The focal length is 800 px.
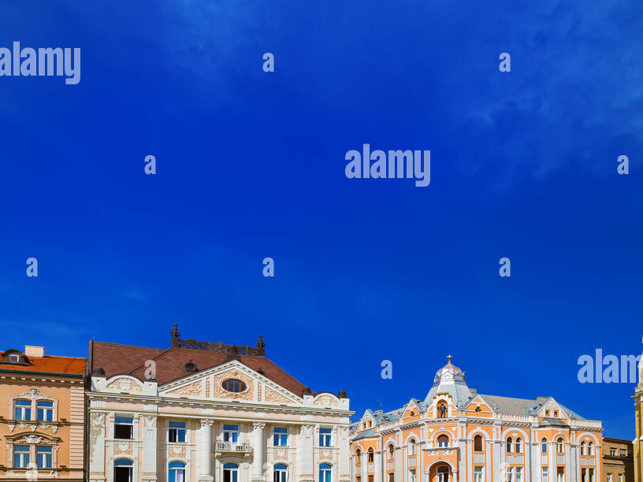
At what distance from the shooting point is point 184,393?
53197 mm

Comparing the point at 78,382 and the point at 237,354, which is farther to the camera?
the point at 237,354

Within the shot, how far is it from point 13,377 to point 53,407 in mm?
2981

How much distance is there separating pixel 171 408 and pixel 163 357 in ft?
18.6

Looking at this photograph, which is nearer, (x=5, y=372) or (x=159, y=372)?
(x=5, y=372)

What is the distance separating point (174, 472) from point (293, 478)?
8021 mm

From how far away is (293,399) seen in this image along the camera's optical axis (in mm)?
56259

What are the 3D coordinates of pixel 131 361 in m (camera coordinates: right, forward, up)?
(-12.94, 56.95, -8.22)

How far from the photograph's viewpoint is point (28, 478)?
1838 inches

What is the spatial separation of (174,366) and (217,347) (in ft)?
17.9

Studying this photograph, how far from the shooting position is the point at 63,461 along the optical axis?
48.1 metres

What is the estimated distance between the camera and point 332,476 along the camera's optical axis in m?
56.5

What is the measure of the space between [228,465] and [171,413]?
5.21m

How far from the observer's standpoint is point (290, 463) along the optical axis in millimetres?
55278

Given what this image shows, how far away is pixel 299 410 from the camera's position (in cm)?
5569

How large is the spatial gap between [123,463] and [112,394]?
4.14m

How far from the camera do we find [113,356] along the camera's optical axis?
56.8 meters

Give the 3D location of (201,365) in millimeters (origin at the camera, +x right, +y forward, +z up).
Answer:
(-8315, 57469, -8632)

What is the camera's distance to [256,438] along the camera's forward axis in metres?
54.3

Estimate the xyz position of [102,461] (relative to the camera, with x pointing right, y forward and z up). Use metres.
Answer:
(-12.95, 49.66, -13.04)

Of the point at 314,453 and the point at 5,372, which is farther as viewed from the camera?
the point at 314,453
